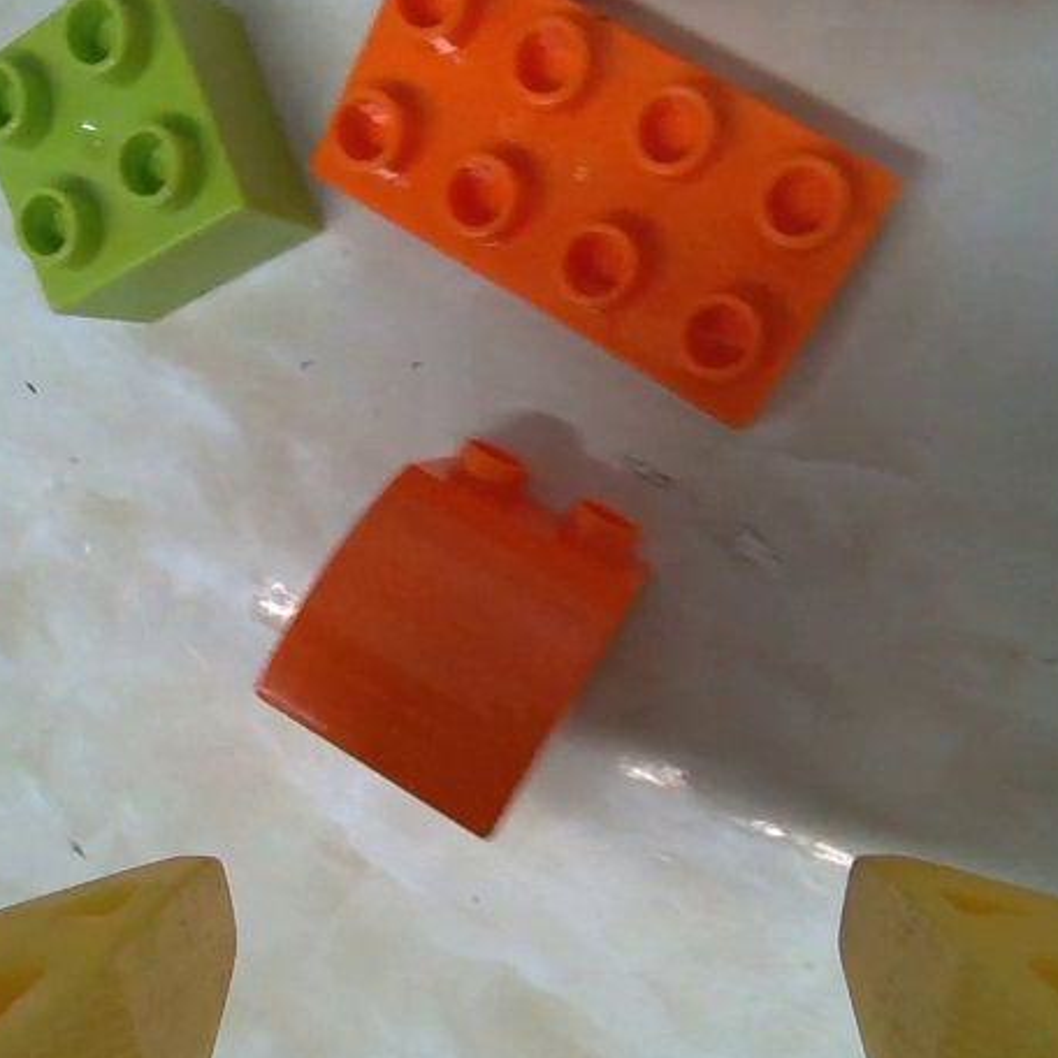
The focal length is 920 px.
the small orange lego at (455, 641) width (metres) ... 0.032
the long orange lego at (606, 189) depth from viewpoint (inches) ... 4.1
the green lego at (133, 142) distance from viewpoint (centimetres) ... 10.5
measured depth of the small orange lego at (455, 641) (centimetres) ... 10.2
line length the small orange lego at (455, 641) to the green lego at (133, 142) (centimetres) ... 6.9
